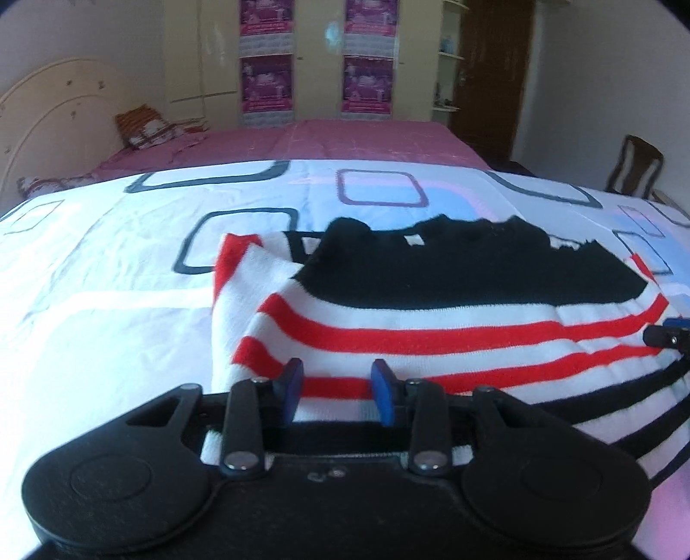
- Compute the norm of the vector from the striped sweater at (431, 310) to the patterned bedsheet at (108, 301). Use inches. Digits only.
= 9.5
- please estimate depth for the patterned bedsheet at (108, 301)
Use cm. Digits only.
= 20.6
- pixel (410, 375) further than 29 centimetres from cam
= no
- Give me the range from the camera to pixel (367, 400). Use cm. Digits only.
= 14.3
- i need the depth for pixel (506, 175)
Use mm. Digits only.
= 460
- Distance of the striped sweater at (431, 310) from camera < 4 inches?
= no
